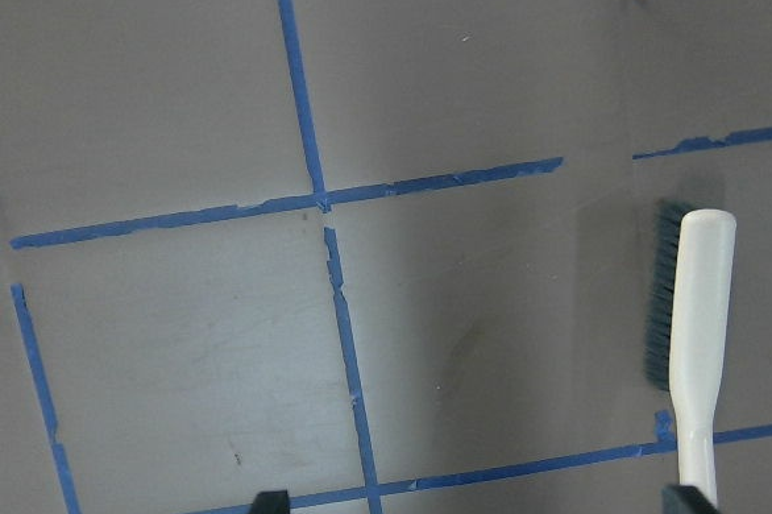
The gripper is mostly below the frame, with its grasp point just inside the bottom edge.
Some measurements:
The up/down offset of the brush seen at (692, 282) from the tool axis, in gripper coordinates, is 2.9 cm up.
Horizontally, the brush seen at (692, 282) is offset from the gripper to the right.
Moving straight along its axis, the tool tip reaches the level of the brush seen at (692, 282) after 27.0 cm.
